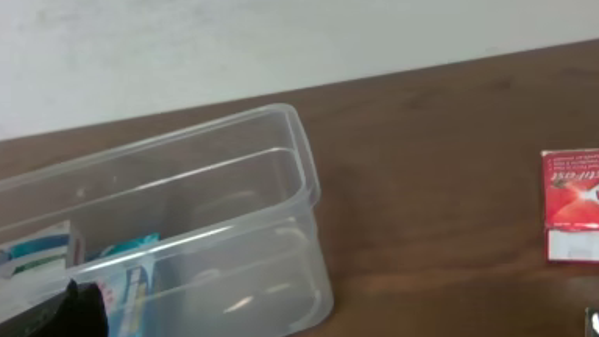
nearer the camera? the surface at <350, 236> or the surface at <67, 21> The surface at <350, 236>
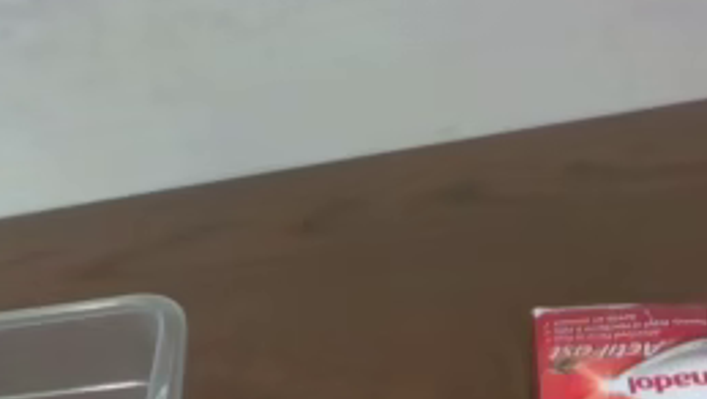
nearer the camera? the surface at <659, 370> or the surface at <522, 222> The surface at <659, 370>
